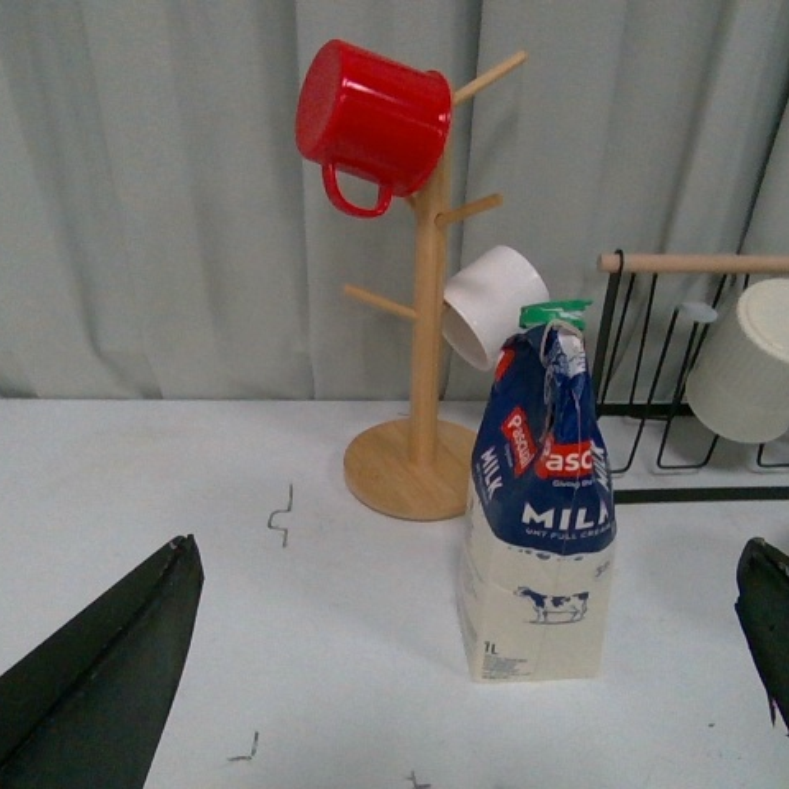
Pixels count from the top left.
Which way is the cup at 373,115 from the gripper, left or right? Answer: left
Does the TCP fall short of the cup at 373,115 after 40 centimeters along its heading? Answer: nope
